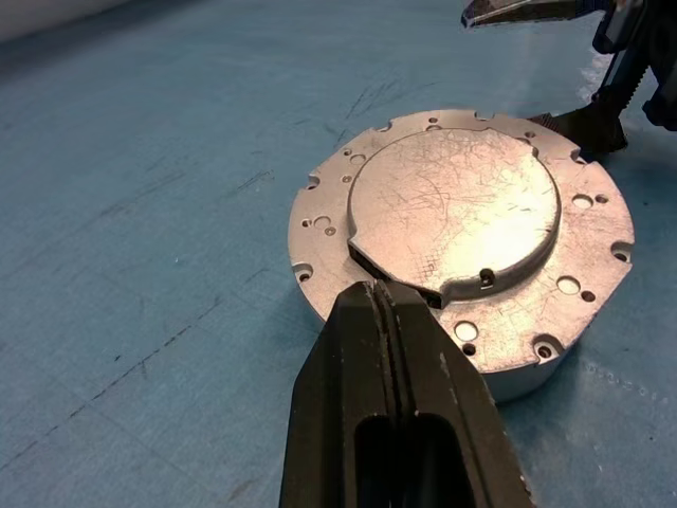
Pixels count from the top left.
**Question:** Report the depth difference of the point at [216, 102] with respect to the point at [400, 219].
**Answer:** Approx. 154 millimetres

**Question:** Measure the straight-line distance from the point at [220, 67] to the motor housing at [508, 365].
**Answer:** Approx. 305 millimetres

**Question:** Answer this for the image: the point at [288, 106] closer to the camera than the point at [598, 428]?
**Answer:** No

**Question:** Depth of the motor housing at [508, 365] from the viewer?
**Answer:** Approx. 94 millimetres

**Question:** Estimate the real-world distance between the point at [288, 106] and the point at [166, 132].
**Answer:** Approx. 74 millimetres

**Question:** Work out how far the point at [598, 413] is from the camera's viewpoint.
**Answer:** Approx. 112 millimetres

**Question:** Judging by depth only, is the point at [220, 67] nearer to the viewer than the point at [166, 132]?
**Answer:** No

